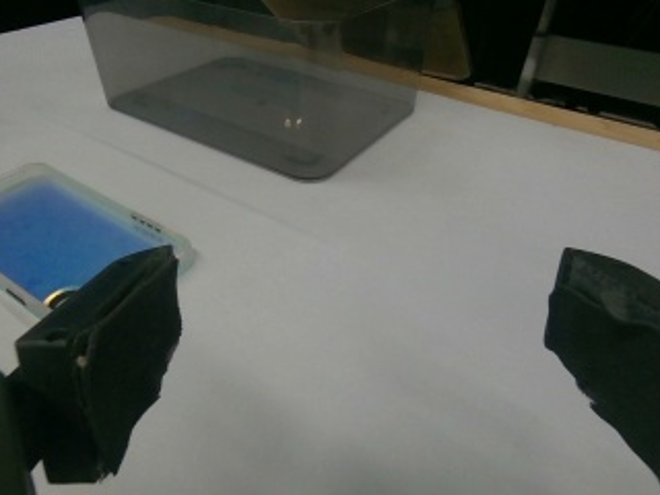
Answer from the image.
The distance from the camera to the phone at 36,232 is 24 centimeters.
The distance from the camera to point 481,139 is 36 centimeters.
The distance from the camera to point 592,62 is 145 centimeters.
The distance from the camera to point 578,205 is 29 centimeters.
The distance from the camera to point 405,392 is 18 centimeters.
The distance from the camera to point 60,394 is 6 centimeters.
